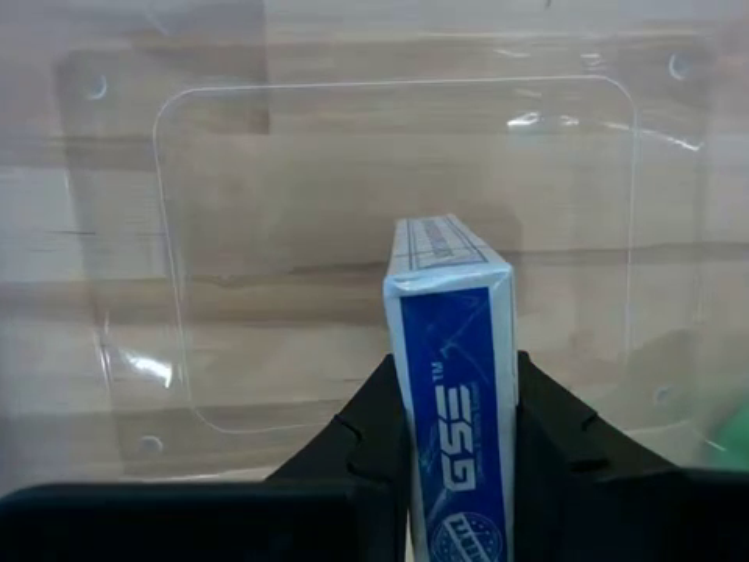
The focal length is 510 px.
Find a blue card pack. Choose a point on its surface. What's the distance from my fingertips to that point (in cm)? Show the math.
Where the fingertips would meet: pixel (444, 374), depth: about 11.0 cm
Blue card pack: pixel (451, 337), depth: about 7.3 cm
Ahead = object depth - fingertip depth = 7.3 - 11.0 = -3.7 cm
Right of the fingertips: about -0.2 cm
Down from the fingertips: about -1.2 cm
Distance = sqrt(ahead^2 + right^2 + down^2) = sqrt((-3.7)^2 + (-0.2)^2 + (-1.2)^2) = 3.9 cm
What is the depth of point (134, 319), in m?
0.16
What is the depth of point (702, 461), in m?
0.19
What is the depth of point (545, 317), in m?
0.17
